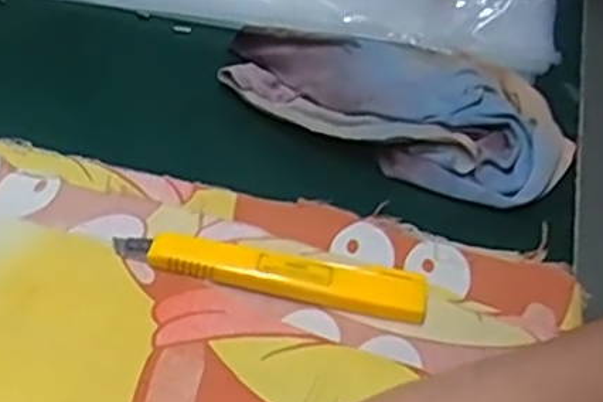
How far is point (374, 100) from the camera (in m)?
0.409
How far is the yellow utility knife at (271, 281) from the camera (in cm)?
33.3
